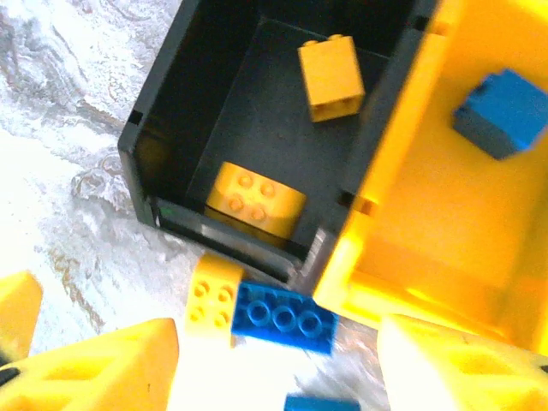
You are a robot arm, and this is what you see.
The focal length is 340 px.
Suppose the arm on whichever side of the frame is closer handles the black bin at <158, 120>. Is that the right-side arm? no
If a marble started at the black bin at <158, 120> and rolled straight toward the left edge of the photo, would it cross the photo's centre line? no
